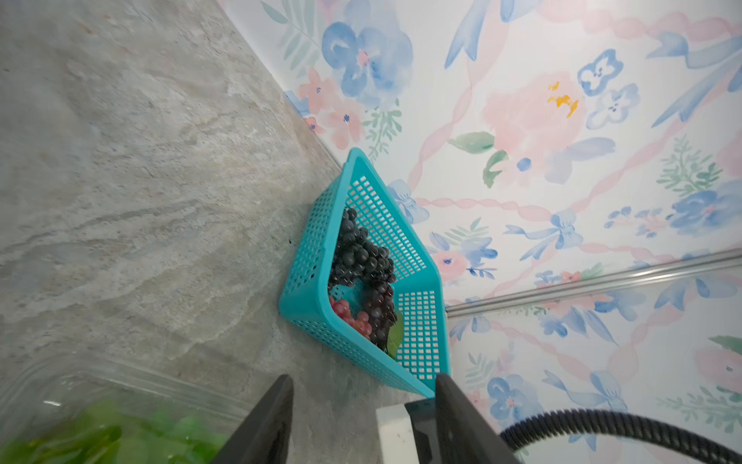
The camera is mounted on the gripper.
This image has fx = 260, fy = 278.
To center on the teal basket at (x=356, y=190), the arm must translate left.
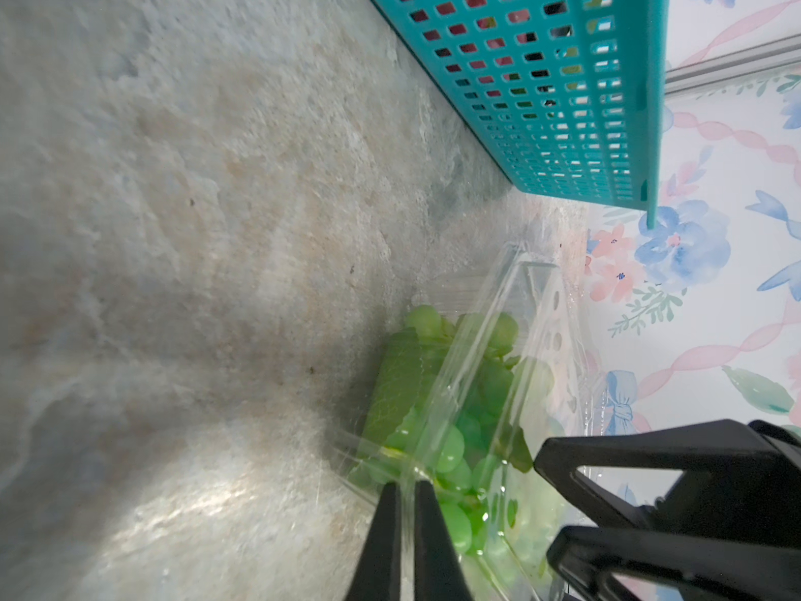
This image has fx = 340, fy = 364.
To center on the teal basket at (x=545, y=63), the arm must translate right.
